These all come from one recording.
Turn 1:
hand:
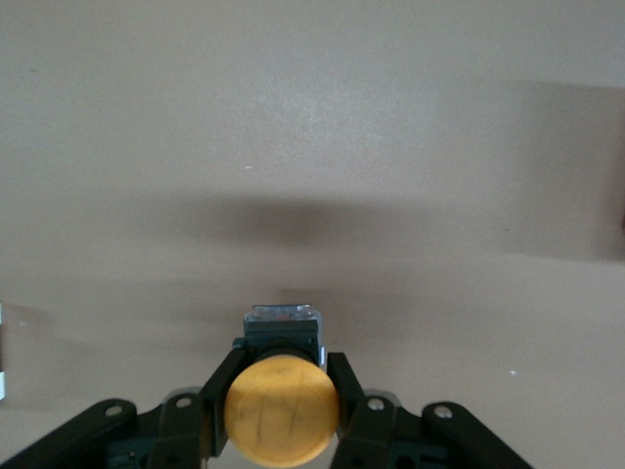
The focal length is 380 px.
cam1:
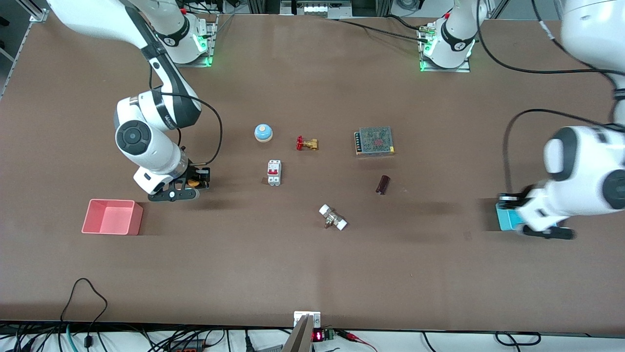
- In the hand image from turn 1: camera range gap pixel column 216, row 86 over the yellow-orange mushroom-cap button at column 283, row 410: 4 inches.
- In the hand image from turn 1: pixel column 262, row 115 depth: 9 inches.
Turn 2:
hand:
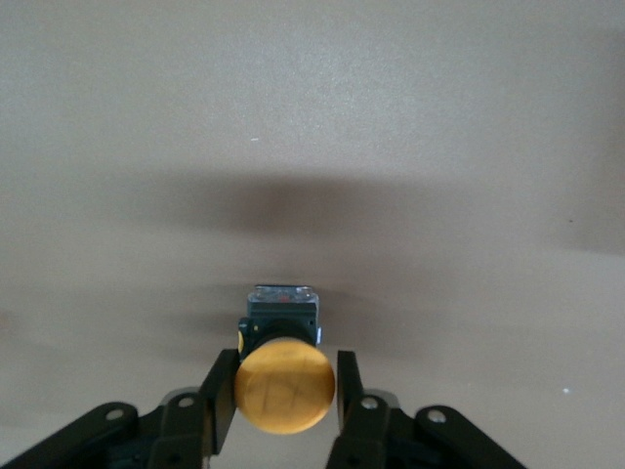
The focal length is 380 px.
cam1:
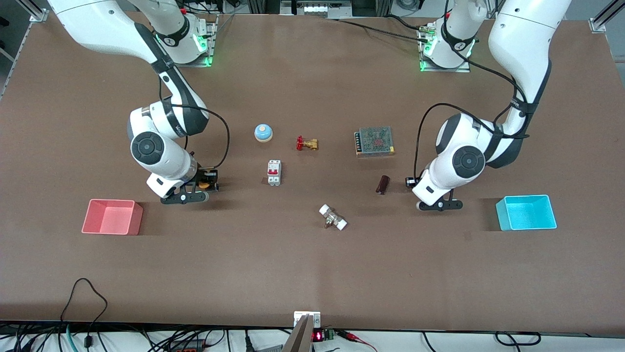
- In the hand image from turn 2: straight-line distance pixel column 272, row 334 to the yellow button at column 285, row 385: 1 inch.
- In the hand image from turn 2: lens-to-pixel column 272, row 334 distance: 6 inches.
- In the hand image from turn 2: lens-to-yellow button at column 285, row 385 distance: 5 inches.
